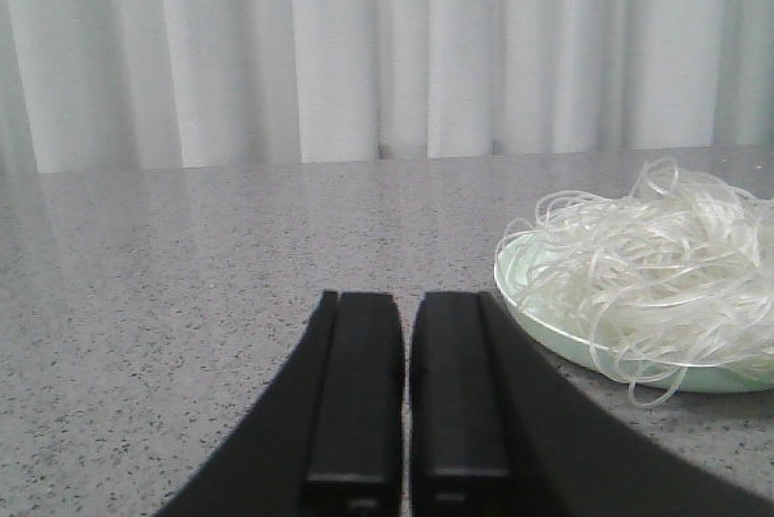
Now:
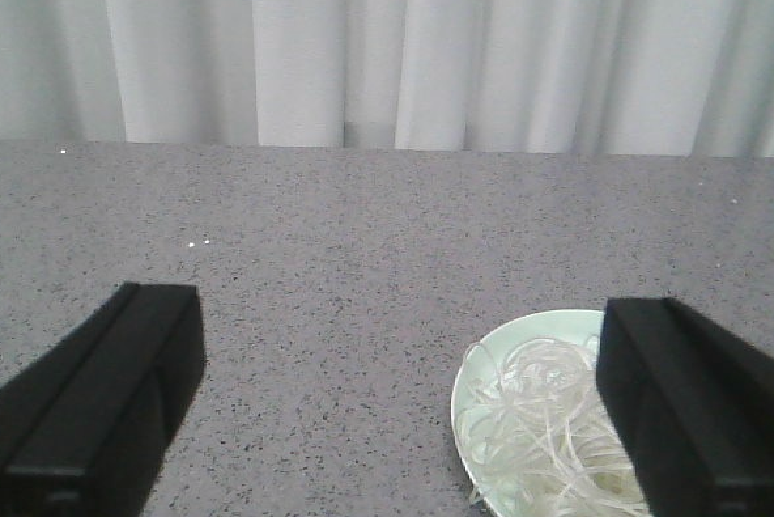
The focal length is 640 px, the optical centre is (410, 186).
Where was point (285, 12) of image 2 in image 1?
[322, 37]
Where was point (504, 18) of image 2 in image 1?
[517, 33]
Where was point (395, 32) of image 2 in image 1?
[420, 49]
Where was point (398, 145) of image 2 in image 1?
[430, 156]
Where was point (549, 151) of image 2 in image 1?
[574, 150]
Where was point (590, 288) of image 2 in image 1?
hidden
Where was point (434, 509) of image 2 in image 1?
hidden
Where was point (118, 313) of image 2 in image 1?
on the gripper
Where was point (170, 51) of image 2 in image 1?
[222, 84]
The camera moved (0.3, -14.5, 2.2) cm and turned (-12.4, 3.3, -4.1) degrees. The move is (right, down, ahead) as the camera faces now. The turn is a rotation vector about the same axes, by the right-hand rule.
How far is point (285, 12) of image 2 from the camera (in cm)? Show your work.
Match in image 1: (322, 37)
Lens distortion: small
Corrected for the turn = (322, 37) rotated by (12.4, -3.3, 4.1) degrees = (292, -130)
Parallax in y = -130 - 12 = -142 px
Pixels from centre = -130 - 186 = -316 px
Depth = (focal length * move down - pixels from centre * move ahead) / parallax = (640 * (-14.5) - (-316) * 2.2) / (-142) = (-9280 - (-695.2)) / (-142) = -8584.8 / (-142) = 60.5 cm
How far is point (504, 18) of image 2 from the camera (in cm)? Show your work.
Match in image 1: (517, 33)
Lens distortion: small
Corrected for the turn = (517, 33) rotated by (12.4, -3.3, 4.1) degrees = (503, -114)
Parallax in y = -114 - 18 = -132 px
Pixels from centre = -114 - 186 = -300 px
Depth = (focal length * move down - pixels from centre * move ahead) / parallax = (640 * (-14.5) - (-300) * 2.2) / (-132) = (-9280 - (-660)) / (-132) = -8620 / (-132) = 65.3 cm
